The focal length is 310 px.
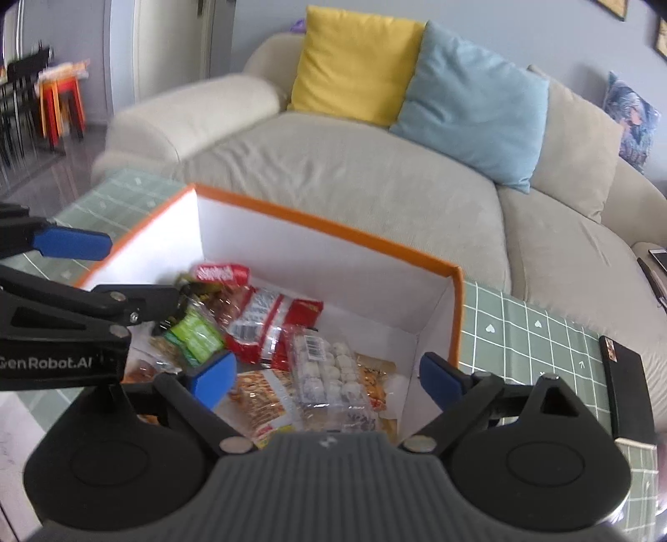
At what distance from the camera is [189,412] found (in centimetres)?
6.6

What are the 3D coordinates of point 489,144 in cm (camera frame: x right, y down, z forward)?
(44.4, -37.8, 72.2)

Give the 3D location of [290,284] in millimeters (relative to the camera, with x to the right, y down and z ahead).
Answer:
(-44, 4, 363)

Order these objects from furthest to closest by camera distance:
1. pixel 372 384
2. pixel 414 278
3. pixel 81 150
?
pixel 81 150, pixel 414 278, pixel 372 384

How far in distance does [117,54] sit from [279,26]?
1.257 m

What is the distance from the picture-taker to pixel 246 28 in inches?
41.80

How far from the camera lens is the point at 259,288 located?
35.7cm

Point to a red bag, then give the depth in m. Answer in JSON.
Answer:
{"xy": [271, 321], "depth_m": 0.292}

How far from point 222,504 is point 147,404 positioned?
5.5cm

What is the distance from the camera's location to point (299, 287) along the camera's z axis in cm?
36.4

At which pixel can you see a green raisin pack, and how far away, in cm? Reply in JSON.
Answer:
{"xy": [194, 336], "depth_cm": 25.5}

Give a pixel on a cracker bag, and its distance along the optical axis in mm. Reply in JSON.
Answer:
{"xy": [261, 400], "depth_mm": 225}

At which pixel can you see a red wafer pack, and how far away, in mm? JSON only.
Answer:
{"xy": [223, 273], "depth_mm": 347}

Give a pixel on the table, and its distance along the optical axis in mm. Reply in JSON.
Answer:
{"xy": [538, 325], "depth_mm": 402}

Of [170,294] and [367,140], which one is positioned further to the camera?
[367,140]

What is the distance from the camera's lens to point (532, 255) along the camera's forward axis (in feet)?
1.756

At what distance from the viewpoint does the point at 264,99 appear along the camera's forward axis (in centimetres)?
89.3

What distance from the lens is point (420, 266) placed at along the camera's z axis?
290 millimetres

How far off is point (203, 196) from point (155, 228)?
6.9 centimetres

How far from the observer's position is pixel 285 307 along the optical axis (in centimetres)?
31.6

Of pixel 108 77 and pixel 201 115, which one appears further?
pixel 108 77

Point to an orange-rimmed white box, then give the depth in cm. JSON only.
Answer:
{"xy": [334, 227], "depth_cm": 29.5}

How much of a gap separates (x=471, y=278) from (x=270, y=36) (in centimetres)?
133.2
